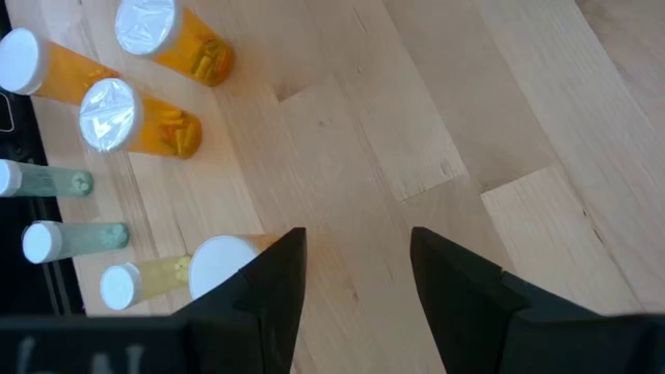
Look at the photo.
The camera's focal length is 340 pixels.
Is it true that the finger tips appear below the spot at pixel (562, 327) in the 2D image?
No.

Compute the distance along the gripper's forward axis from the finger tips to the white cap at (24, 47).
5.9 in.

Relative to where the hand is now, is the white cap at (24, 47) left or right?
Left.

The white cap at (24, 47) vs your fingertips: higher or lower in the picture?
Higher.

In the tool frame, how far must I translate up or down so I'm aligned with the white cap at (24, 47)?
Up: 2.6 in.

